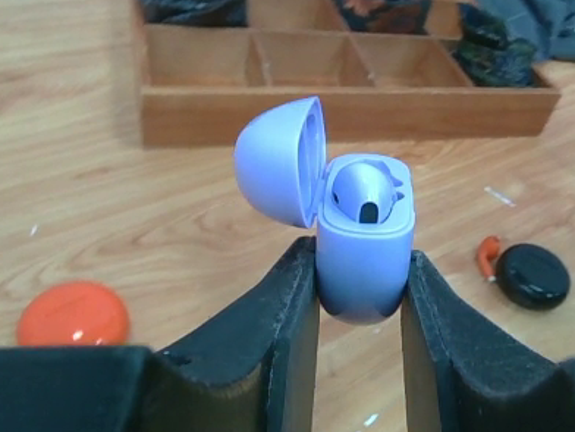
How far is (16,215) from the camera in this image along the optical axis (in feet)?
1.179

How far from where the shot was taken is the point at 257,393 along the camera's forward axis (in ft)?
0.212

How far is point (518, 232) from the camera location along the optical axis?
0.405 meters

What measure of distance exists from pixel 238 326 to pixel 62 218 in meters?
0.299

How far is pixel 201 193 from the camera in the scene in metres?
0.392

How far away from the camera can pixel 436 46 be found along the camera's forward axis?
0.497 metres

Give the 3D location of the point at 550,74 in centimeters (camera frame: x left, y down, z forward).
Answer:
(-29.0, -15.6, 59.5)

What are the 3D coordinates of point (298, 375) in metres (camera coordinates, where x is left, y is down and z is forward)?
(-0.002, 0.027, 0.099)

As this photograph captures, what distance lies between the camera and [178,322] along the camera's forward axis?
12.62 inches

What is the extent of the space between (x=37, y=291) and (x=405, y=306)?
256 mm

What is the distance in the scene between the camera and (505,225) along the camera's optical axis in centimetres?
41.0

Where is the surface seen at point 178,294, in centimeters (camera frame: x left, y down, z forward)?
(6.0, 4.4, 33.4)

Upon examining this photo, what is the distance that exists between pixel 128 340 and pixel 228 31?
0.841ft

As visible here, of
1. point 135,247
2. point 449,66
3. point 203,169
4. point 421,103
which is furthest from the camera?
point 449,66

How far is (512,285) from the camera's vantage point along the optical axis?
0.350 metres

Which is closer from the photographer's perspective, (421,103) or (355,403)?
(355,403)

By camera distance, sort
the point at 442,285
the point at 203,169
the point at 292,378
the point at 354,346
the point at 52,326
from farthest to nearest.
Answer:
1. the point at 203,169
2. the point at 354,346
3. the point at 52,326
4. the point at 442,285
5. the point at 292,378

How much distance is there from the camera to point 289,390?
0.283 ft

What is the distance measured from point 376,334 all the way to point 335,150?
0.165 m

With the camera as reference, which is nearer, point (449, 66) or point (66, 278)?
point (66, 278)

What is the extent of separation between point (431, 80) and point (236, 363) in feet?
1.554

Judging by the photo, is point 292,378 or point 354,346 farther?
point 354,346

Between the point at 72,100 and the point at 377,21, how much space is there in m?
0.254
